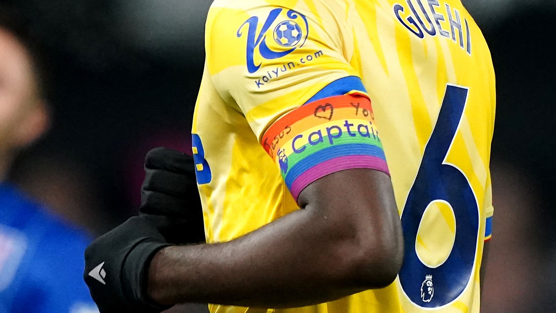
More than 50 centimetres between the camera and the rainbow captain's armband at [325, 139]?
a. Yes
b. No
a. Yes

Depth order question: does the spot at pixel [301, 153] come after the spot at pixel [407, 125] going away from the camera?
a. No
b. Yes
a. No

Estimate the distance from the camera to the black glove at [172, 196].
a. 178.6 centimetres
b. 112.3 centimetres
b. 112.3 centimetres

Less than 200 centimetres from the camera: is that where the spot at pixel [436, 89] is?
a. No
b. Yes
b. Yes

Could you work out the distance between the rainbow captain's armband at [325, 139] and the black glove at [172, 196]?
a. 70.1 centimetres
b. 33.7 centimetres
b. 33.7 centimetres

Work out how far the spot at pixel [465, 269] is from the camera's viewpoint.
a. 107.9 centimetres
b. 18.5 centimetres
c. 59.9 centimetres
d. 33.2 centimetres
a. 107.9 centimetres

